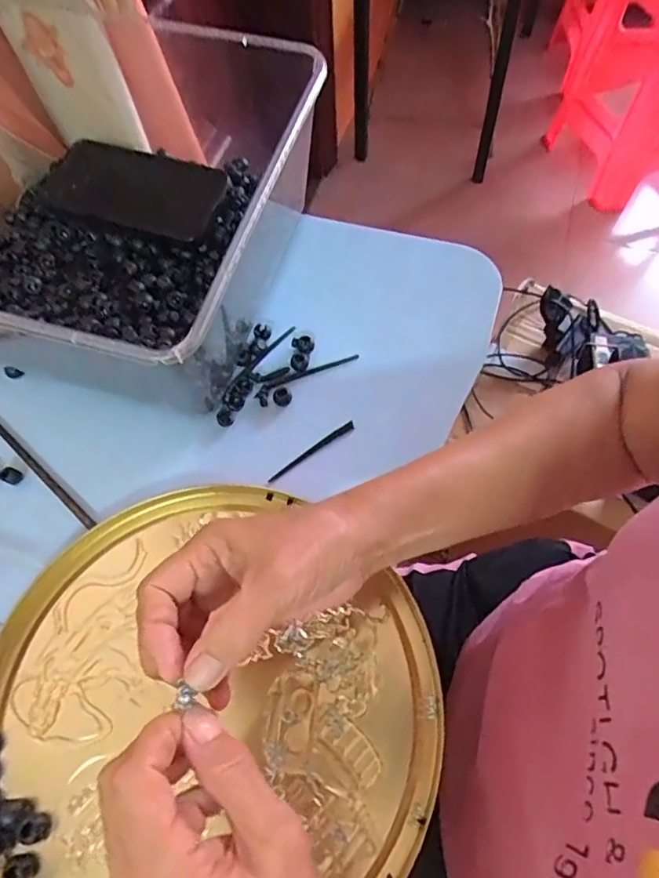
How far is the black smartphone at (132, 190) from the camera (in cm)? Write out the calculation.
Edges: (50, 169), (215, 211)
Real size parallel to the image plane ~ 15.6 cm
Size in pixels = sqrt((215 - 50)**2 + (211 - 169)**2) = 170 px
Focal length ~ 560 px
Depth = focal length * real size / size in pixels = 560 * 15.6 / 170 = 51.4 cm
